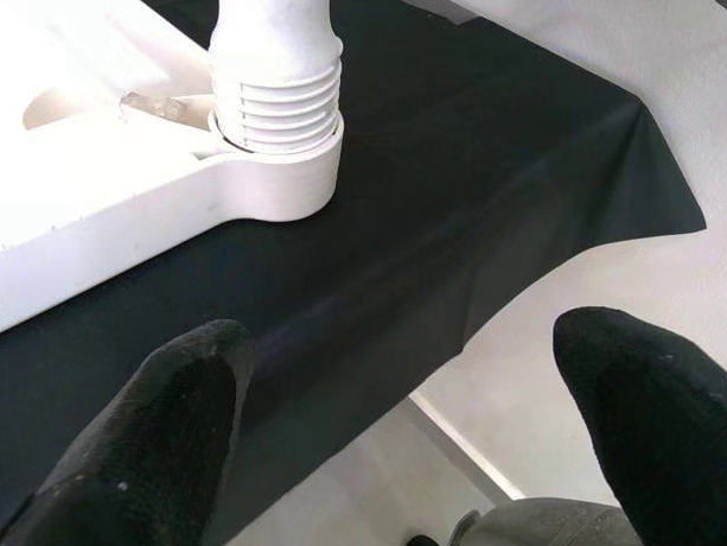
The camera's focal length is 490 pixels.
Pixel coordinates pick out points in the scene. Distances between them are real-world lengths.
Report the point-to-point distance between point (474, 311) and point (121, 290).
approx 0.193 metres
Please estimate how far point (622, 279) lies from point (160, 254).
About 0.420 metres apart.
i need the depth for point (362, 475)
I'd say 0.854 metres.
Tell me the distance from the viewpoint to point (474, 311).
Approximately 0.296 metres.
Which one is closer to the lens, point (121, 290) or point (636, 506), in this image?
Point (636, 506) is the nearer one.
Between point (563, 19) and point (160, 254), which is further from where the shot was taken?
Farther: point (563, 19)
